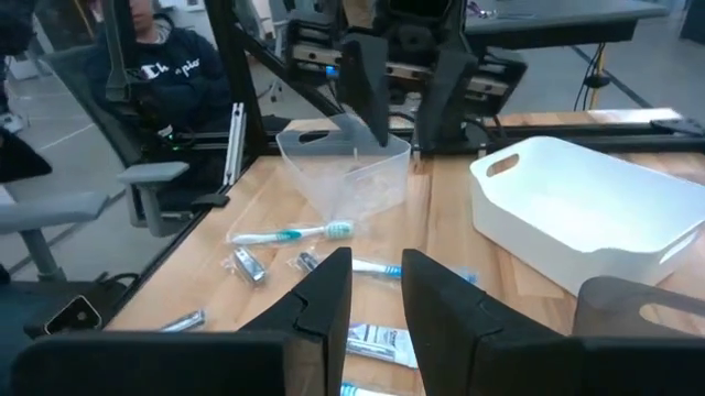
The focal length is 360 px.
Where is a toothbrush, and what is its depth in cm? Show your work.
Pixel: (338, 230)
Opposite edges: (233, 237), (353, 228)
Span in the image = √((353 - 233)² + (237 - 228)²) = 120 px
Real span ≈ 16.5 cm
Depth = focal length · real span / span in the image = 360 · 16.5 / 120 = 49.5 cm
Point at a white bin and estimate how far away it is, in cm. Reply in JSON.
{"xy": [593, 216], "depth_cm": 42.1}
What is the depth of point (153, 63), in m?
0.755
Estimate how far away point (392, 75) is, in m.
0.279
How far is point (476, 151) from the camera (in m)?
0.588
